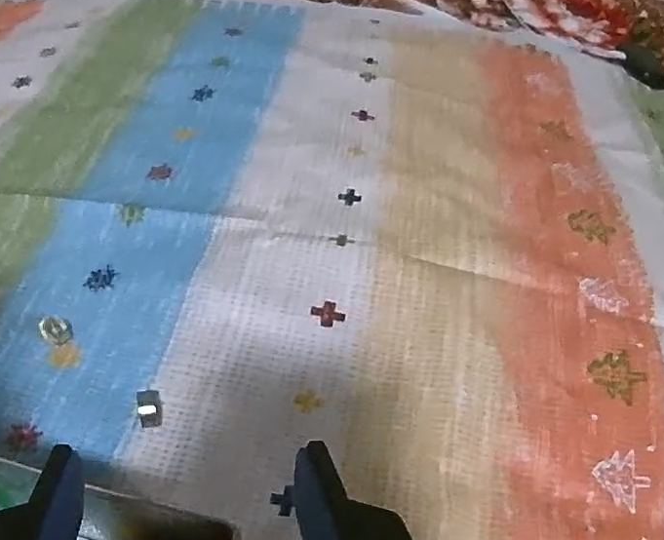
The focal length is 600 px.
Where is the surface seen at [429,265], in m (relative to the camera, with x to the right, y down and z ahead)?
(0.064, -0.003, 0.387)

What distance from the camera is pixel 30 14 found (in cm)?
63.6

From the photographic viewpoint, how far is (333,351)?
335mm

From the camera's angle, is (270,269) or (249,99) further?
(249,99)

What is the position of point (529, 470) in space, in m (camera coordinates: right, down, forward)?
(0.111, 0.103, 0.299)

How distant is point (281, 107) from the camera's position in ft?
1.667

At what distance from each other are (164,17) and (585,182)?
0.480 metres

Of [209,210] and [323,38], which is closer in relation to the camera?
[209,210]

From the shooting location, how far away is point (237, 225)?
15.56 inches

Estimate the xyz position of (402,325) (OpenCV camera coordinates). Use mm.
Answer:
(42, 32, 352)

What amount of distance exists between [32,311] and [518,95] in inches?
19.37

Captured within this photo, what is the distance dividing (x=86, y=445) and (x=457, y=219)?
0.288m

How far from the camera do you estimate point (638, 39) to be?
28.07 inches

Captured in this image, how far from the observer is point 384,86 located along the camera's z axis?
21.65 inches

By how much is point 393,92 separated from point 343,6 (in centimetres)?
21.4

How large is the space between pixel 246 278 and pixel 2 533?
11.37 inches

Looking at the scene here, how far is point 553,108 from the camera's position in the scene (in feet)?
1.871

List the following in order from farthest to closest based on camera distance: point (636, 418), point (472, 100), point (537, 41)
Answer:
point (537, 41), point (472, 100), point (636, 418)

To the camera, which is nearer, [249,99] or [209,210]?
[209,210]

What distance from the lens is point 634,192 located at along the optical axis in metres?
0.488

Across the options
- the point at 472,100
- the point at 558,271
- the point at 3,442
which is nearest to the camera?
the point at 3,442

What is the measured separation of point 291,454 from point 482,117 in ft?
1.225

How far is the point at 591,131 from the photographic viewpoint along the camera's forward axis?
0.553 m
